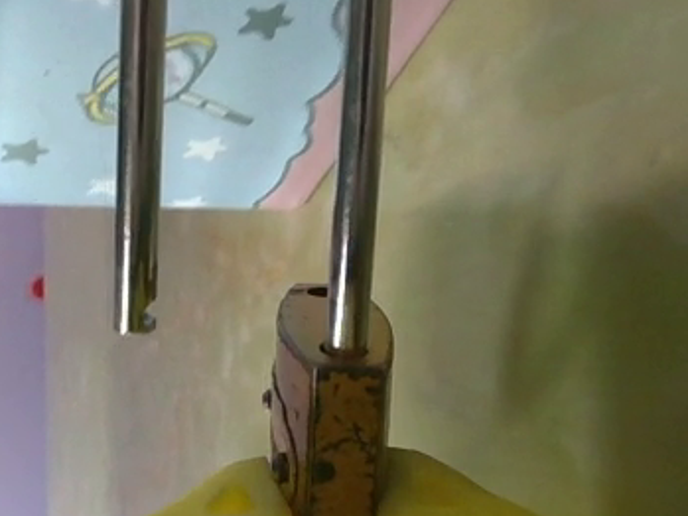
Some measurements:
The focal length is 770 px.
In this picture, how far from the camera is point column 537, row 300? Reply in plain English.

Maybe 9.0 centimeters.

Give me the depth of point column 26, row 343. Reply in plain English.

Somewhere near 68.1 centimeters.

Determine whether point column 550, row 327 or point column 282, row 85 is closer to the camera. Reply in plain English.

The closer one is point column 550, row 327.

